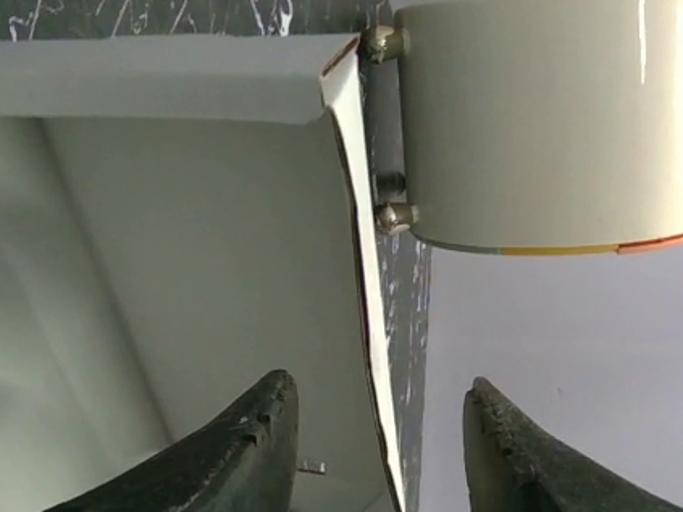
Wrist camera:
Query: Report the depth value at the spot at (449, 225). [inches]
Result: Close to 19.8 in.
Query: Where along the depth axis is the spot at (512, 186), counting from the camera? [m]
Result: Approximately 0.467 m.
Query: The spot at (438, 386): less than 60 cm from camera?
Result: no
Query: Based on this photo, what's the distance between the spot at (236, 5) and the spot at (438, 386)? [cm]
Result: It comes to 61.8 cm.
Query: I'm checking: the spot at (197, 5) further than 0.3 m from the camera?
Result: no
